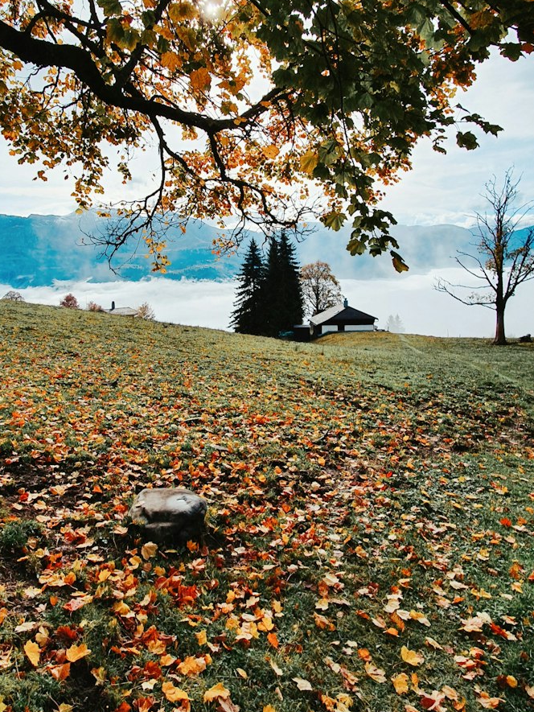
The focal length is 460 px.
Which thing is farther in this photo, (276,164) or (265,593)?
(276,164)

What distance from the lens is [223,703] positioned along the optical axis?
3.28 m

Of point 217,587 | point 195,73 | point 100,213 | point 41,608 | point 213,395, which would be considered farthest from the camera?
point 213,395

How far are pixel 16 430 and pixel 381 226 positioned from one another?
5931 millimetres

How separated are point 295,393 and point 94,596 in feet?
28.2

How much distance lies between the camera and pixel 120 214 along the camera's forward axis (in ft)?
23.0

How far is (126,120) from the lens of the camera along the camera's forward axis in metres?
7.04

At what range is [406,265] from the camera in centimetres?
284

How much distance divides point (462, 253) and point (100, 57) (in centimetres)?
3568

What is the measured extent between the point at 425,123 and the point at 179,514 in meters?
4.19

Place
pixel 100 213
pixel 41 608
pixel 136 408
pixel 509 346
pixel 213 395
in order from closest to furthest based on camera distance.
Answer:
pixel 41 608 < pixel 100 213 < pixel 136 408 < pixel 213 395 < pixel 509 346

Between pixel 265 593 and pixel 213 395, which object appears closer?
pixel 265 593

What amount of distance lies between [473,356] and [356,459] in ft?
67.7

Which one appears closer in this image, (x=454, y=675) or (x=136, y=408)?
(x=454, y=675)

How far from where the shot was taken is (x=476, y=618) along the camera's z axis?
4.50 meters

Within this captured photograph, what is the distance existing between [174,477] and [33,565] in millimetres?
2325

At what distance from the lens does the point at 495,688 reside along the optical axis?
3.83m

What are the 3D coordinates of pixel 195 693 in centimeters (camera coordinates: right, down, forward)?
(-48, 215, 330)

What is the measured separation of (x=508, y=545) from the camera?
18.8ft

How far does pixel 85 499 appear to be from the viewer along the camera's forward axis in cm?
531

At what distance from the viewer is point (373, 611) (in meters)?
4.47

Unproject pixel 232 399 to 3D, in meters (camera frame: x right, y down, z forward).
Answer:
(-0.83, 0.90, 10.64)

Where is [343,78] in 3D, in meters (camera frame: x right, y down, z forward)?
(0.47, -1.70, 2.63)
